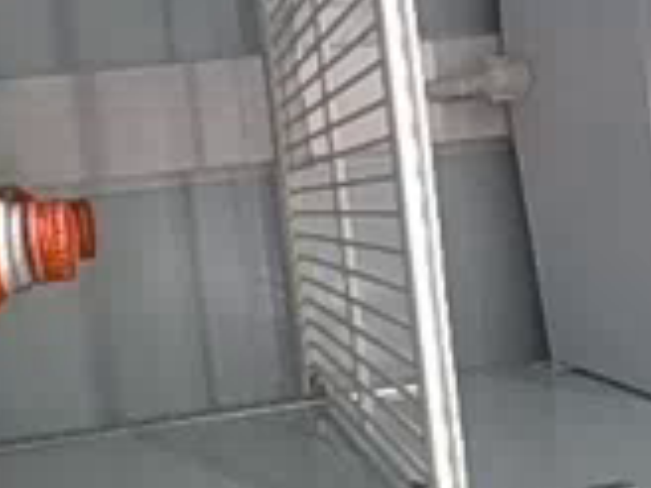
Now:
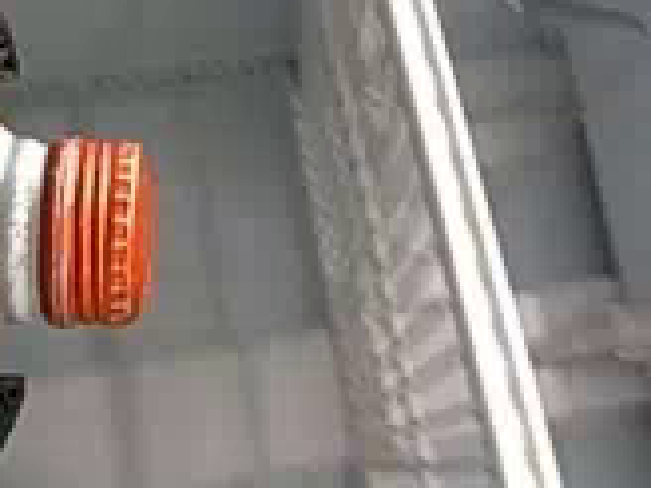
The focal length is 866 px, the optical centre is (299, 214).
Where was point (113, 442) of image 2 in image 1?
[77, 134]
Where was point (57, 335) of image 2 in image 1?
[25, 33]
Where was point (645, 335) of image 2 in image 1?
[512, 83]
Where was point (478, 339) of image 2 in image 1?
[390, 52]
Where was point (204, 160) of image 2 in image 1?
out of view
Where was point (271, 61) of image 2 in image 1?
out of view
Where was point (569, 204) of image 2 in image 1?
out of view
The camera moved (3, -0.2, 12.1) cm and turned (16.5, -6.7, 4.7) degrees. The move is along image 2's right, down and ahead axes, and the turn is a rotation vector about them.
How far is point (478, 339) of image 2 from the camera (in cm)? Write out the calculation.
In image 1: (390, 52)
Lens distortion: small
With the camera's turn undone = (390, 52) rotated by (-16.5, 6.7, -4.7) degrees = (489, 292)
Disparity in y = 292 - 339 = -47 px
Pixels from centre = 292 - 214 = 78 px
Depth = (focal length * move down - pixels from centre * move ahead) / disparity = (866 * (-0.2) - 78 * 12.1) / (-47) = (-173.2 - 943.8) / (-47) = -1117 / (-47) = 23.8 cm
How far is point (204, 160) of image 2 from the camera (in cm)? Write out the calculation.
In image 1: out of view, so can't triangulate
Estimated depth ~ 60.7 cm
